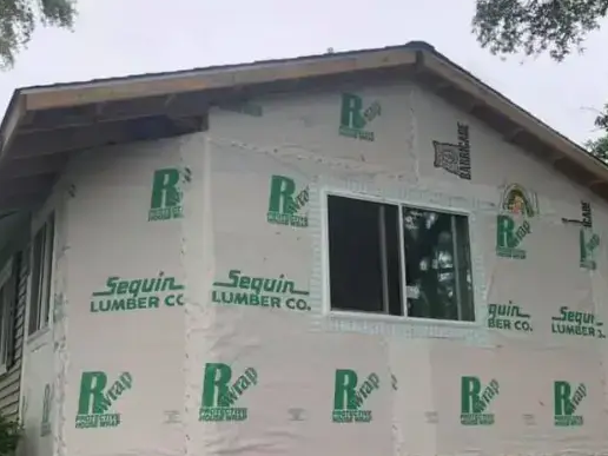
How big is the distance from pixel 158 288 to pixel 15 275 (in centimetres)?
407

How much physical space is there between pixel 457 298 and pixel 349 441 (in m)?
1.93

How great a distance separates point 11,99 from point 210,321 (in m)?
2.31

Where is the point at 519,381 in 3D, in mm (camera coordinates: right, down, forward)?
(2168, 1544, 8125)

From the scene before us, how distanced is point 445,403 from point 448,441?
349 millimetres

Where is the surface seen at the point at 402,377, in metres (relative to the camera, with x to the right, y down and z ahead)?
(0.90, 1.37, 7.41)

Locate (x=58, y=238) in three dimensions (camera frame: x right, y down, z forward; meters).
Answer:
(-2.24, 0.10, 7.43)

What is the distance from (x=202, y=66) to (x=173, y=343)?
2.29 m

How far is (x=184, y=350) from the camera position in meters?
6.54

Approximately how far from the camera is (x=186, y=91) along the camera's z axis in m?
6.71

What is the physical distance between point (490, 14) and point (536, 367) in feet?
15.5

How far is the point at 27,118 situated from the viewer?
631 centimetres

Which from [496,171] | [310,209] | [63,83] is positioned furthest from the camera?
[496,171]

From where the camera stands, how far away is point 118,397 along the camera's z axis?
6581 mm

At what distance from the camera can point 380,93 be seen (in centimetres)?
814

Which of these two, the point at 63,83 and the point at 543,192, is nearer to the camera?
the point at 63,83

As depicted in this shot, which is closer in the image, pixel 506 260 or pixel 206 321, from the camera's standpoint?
pixel 206 321

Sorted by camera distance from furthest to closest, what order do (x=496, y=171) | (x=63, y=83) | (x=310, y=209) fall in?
1. (x=496, y=171)
2. (x=310, y=209)
3. (x=63, y=83)

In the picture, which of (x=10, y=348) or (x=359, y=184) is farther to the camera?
(x=10, y=348)

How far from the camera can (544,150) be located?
9031 millimetres

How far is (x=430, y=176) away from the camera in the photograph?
817 centimetres

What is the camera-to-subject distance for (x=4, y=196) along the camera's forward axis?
820 centimetres

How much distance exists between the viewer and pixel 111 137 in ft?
23.6
